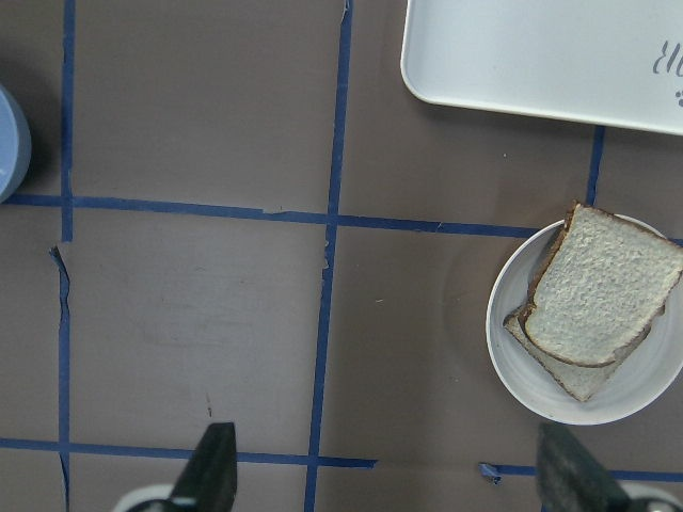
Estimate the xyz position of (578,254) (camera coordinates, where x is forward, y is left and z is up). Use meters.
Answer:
(0.435, -0.206, 0.003)

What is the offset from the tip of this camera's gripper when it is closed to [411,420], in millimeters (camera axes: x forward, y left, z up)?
(332, -54, -105)

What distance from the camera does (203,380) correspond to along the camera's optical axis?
0.48 m

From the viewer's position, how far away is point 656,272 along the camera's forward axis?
0.43 metres

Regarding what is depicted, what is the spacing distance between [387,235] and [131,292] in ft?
0.81

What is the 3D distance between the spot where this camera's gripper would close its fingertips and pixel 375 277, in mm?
315

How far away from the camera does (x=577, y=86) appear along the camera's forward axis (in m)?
0.46

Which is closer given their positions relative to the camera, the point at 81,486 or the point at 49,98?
the point at 49,98

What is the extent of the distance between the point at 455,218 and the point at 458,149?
0.208 ft

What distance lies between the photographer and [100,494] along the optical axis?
1.605ft

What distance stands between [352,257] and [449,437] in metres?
0.21

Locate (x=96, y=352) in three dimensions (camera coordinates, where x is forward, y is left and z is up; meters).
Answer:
(0.471, 0.236, -0.090)

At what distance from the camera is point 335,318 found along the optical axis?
1.561 feet

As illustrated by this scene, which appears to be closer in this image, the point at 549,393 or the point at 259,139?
the point at 259,139

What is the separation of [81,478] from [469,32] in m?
0.56

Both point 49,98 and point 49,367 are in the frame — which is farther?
point 49,367

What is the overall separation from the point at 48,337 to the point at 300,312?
0.24m

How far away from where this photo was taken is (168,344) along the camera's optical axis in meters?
0.47

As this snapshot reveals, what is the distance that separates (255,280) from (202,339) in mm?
78

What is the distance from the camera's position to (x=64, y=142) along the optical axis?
445mm

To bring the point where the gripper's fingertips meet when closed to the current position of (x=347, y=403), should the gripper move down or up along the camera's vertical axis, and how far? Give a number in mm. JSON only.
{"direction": "down", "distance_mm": 86}

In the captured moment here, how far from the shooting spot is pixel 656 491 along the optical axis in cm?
51.4

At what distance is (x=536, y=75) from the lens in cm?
45.2

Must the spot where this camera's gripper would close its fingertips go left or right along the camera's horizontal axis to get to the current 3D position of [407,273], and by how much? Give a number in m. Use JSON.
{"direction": "right", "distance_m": 0.048}

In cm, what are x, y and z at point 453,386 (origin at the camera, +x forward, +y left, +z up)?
(49.0, -10.7, -12.7)
